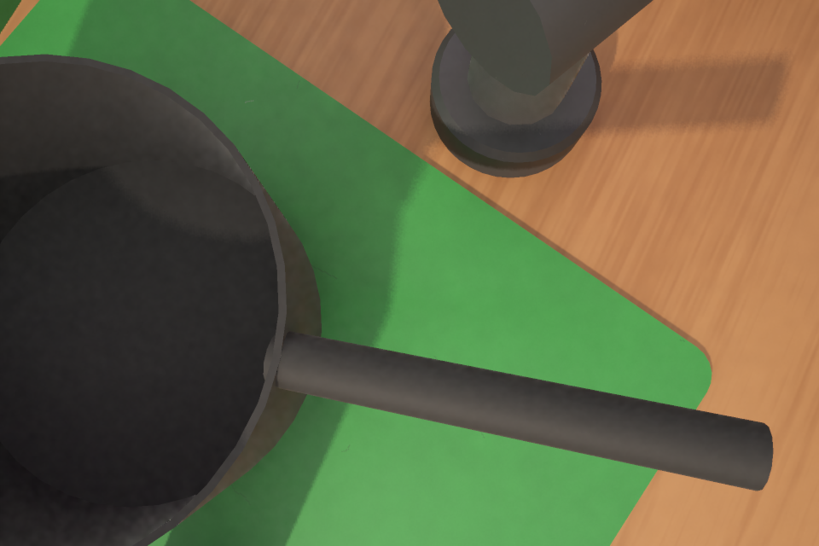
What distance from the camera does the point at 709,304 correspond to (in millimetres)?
353

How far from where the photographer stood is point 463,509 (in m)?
0.334

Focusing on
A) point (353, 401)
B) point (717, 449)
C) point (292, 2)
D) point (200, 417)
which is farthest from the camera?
point (292, 2)

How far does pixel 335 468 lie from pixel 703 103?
295 mm

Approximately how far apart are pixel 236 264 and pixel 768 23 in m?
0.342

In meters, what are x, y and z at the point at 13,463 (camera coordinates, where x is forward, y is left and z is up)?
(0.330, 0.206, -0.099)

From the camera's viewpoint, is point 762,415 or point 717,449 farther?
point 762,415

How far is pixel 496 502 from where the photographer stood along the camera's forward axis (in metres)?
0.335

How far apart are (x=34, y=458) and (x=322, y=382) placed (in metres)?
0.206

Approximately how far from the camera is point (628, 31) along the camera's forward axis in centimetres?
37.7

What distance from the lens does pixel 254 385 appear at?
340mm

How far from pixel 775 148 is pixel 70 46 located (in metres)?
0.416

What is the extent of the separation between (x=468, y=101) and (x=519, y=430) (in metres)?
0.187

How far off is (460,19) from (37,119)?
200 millimetres

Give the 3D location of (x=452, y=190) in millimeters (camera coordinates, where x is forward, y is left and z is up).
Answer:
(360, -24, 47)

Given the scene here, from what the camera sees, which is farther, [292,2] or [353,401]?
[292,2]

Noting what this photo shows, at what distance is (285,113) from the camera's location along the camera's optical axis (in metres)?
0.367

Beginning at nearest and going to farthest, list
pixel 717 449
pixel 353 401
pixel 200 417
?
1. pixel 717 449
2. pixel 353 401
3. pixel 200 417

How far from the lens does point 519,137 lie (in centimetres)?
33.1

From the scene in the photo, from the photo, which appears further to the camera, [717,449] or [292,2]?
[292,2]

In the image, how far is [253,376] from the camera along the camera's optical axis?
0.341 meters

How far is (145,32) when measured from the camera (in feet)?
1.229

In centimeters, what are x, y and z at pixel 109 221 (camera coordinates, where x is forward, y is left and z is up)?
(35.4, 16.7, 2.9)
